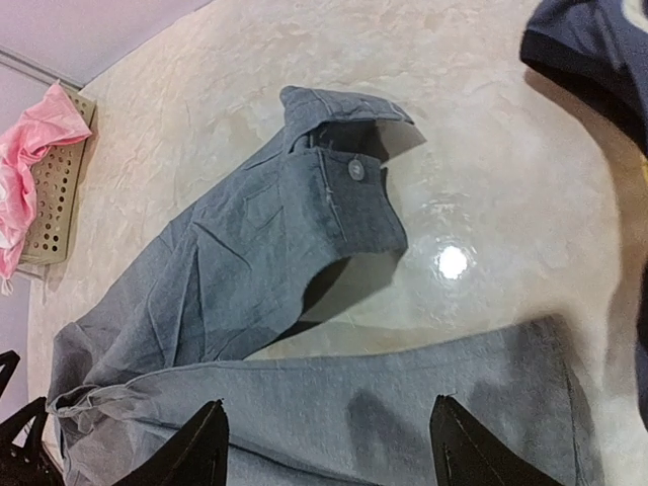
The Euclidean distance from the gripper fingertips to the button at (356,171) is 5 inches.
